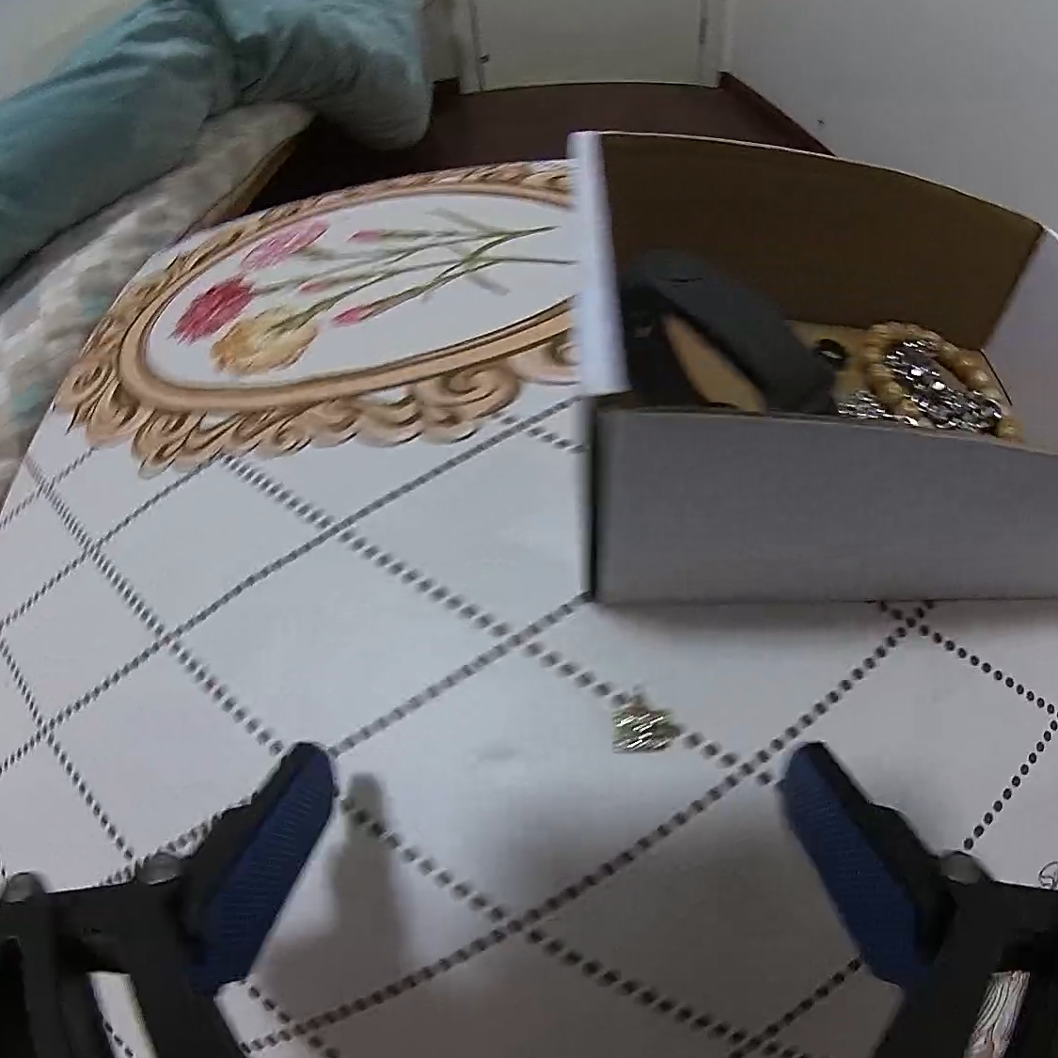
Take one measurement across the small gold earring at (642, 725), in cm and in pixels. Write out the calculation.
Real size ≈ 1.5 cm
Edges: (612, 725), (677, 725)
Apparent size = 677 − 612 = 65 px
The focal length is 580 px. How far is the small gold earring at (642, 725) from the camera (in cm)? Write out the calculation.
Depth = focal length × real size / apparent size = 580 × 1.5 / 65 = 13.4 cm
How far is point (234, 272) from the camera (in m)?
0.23
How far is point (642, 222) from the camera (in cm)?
15.8
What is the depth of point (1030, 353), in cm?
15.4
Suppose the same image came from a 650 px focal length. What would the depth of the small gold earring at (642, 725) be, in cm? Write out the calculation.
Depth = focal length × real size / apparent size = 650 × 1.5 / 65 = 15.0 cm
